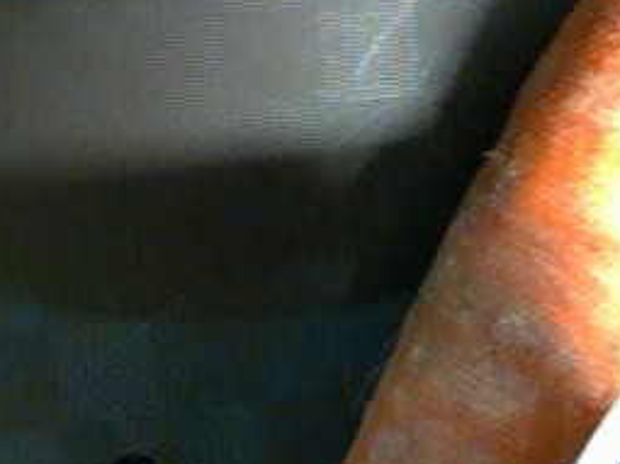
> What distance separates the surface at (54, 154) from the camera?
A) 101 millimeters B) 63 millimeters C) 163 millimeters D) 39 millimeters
A
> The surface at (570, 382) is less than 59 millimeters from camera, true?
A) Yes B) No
B
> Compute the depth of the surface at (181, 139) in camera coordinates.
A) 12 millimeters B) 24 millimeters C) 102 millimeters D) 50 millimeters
C
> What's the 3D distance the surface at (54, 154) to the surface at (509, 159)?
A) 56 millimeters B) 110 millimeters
A
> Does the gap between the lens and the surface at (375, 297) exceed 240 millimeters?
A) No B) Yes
A
